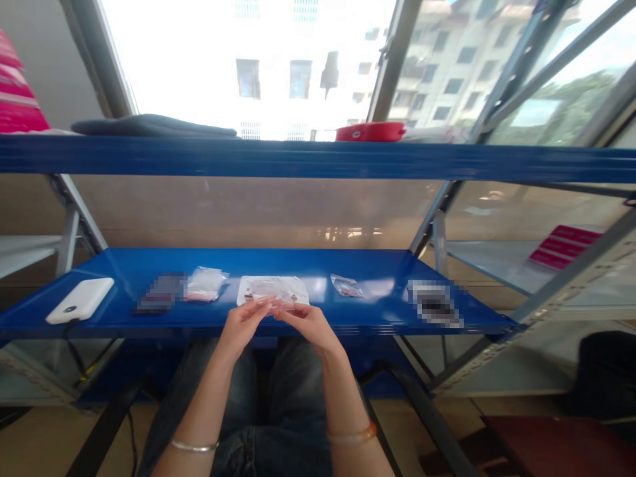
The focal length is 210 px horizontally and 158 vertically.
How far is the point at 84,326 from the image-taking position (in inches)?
13.34

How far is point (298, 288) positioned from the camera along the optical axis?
0.551m

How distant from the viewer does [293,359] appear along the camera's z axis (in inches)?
19.40

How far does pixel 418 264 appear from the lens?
88.7 centimetres

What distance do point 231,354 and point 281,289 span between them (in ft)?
0.834

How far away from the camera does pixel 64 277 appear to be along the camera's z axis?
472 mm

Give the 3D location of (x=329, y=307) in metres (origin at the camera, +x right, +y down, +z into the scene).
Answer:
(0.049, 0.435, 1.036)

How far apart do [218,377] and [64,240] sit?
2.268 ft

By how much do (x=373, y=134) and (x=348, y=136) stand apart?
0.111ft

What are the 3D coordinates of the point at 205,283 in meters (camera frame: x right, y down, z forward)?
(-0.275, 0.146, 0.473)

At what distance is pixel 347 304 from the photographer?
1.047 metres

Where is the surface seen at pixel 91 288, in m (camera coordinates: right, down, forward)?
(-0.528, 0.156, 0.398)

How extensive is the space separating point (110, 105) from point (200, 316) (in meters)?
0.909

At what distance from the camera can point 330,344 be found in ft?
1.047

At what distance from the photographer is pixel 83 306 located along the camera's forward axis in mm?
349

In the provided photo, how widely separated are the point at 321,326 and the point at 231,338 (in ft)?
0.459

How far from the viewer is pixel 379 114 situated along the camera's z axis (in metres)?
0.779
